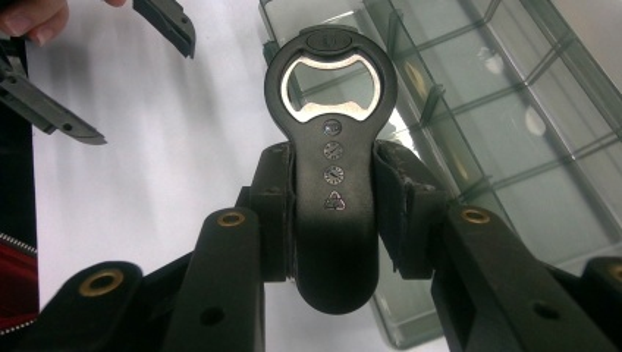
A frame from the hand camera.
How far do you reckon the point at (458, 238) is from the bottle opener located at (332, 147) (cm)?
4.1 cm

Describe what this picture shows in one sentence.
A black gripper holds a black bottle opener above a white surface and a clear divided plastic container, with a person's fingers and parts of another dark gripper at the upper left.

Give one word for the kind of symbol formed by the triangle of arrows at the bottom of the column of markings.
recycling

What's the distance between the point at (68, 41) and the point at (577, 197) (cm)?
37.0 cm

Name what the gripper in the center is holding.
a black bottle opener

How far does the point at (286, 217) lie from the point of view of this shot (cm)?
8.0 cm

